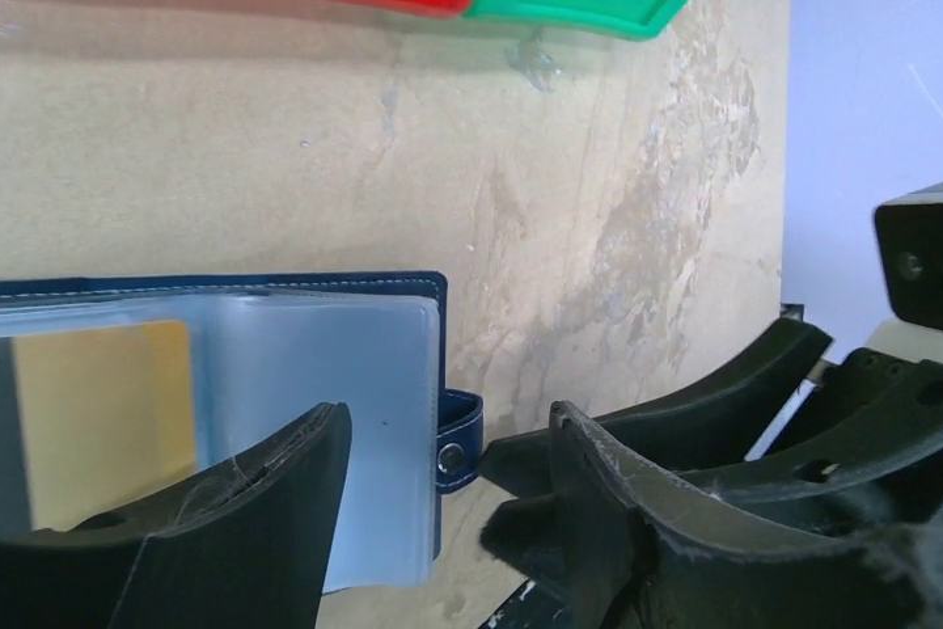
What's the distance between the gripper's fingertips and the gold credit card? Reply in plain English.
Estimated at 9.0 cm.
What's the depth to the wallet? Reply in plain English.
It's about 13.1 cm away.
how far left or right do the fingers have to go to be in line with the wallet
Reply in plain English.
From here, 8.0 cm left.
